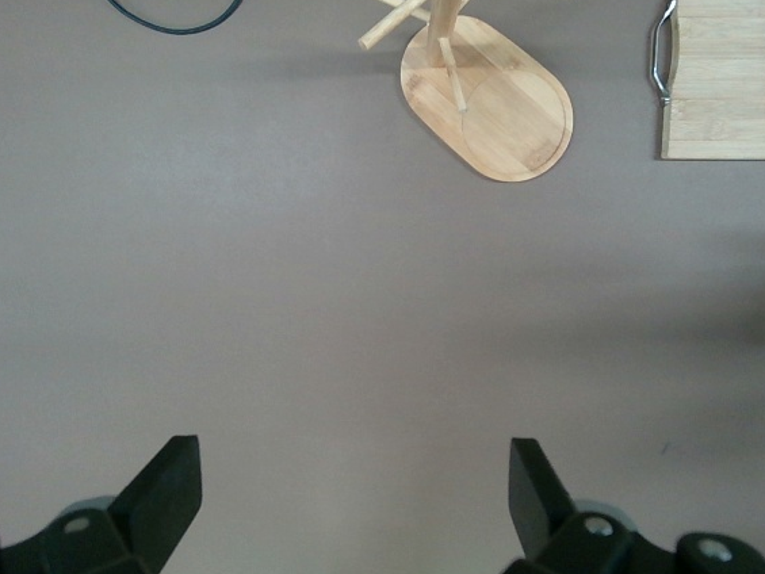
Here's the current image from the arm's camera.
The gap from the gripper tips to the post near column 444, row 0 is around 37 cm.
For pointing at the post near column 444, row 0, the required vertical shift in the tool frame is up.
